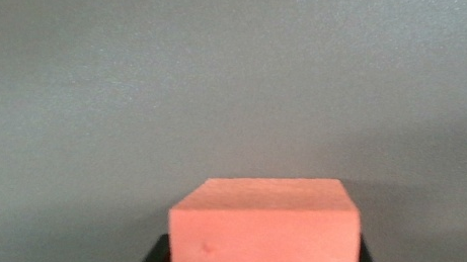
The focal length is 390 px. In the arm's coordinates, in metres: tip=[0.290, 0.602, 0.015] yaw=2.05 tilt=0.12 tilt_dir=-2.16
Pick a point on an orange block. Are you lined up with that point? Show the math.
Orange block: at (262, 250)
Where the gripper would land: (262, 247)
Gap right in the picture ~ 0.005 m
Gap up in the picture ~ 0.012 m
Picture right, in the arm's axes = (cos(yaw), sin(yaw)) = (cos(2.05), sin(2.05)) = (-0.461, 0.887)
Picture up, in the arm's axes = (-sin(yaw), cos(yaw)) = (-0.887, -0.461)
Move = gap right * picture right + gap up * picture up = 0.005 * (-0.461, 0.887) + 0.012 * (-0.887, -0.461) = (-0.013, -0.001) m
New position = tip + move = (0.290, 0.602) + (-0.013, -0.001) = (0.277, 0.601) m
Length of the move = sqrt((-0.013)**2 + (-0.001)**2) = 0.013 m
Lined up (within 0.02 m)? 0.013 < 0.02, so yes
